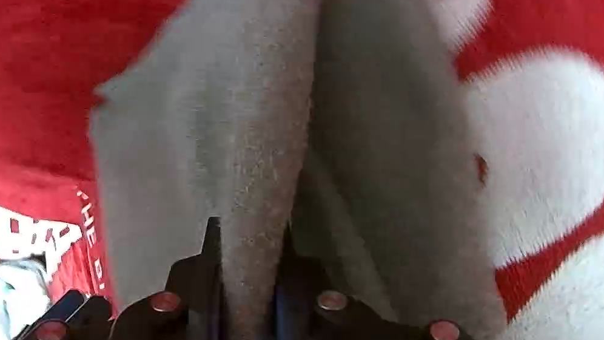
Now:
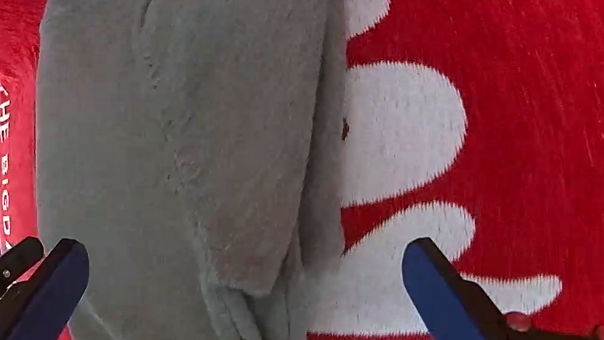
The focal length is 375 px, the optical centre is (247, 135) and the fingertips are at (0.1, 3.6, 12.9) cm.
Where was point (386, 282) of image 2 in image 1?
out of view
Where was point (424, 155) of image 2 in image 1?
[587, 173]
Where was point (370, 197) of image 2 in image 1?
[532, 247]
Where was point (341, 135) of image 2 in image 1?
[475, 174]
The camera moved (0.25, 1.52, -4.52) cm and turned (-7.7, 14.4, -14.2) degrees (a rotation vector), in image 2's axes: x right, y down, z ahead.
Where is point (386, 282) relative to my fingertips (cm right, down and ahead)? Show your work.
Match in image 1: out of view, so can't triangulate
Depth ≈ 16.1 cm
Right of the camera ≈ 6.7 cm
Down from the camera ≈ 7.1 cm
From the fingertips = (right, down, depth) − fingertips = (6.7, 7.1, 16.1) − (0.1, 3.6, 12.9) = (6.6, 3.5, 3.2) cm
Between the fingers? no
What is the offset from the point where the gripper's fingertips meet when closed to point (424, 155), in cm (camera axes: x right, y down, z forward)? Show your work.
Match in image 1: (587, 173)
Lens distortion: too large to triangulate
Depth ≈ 15.8 cm
Right of the camera ≈ 8.2 cm
Down from the camera ≈ 0.9 cm
From the fingertips = (right, down, depth) − fingertips = (8.2, 0.9, 15.8) − (0.1, 3.6, 12.9) = (8.1, -2.7, 2.9) cm
Between the fingers? no
